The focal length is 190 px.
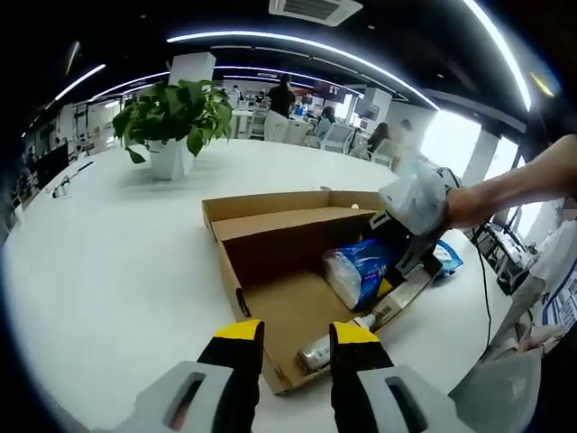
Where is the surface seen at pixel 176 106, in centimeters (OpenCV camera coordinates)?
(-25.9, -27.3, 27.6)

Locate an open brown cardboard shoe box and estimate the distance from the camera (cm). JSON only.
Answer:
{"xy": [270, 311], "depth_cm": 22.5}

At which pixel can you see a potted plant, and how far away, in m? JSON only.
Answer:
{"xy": [176, 117], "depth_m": 0.308}

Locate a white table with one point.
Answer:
[117,262]

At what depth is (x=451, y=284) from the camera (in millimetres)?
341

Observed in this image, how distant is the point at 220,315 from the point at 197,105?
0.460 meters

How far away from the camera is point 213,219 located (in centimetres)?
31.0

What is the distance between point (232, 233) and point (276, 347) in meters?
0.142

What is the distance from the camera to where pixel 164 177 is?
434 millimetres

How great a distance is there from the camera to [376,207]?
346mm

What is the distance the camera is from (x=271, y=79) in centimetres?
450.1

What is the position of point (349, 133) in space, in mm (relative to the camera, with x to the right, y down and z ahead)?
(769, -1477, 2441)

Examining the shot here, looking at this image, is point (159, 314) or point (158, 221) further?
point (158, 221)

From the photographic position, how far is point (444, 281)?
1.129ft

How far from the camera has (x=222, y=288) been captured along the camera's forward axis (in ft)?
0.790

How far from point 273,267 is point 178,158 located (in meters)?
0.414

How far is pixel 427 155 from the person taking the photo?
3614 millimetres

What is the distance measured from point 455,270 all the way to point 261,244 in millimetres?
528

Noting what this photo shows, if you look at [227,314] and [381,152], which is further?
[381,152]

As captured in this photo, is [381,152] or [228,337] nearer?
[228,337]
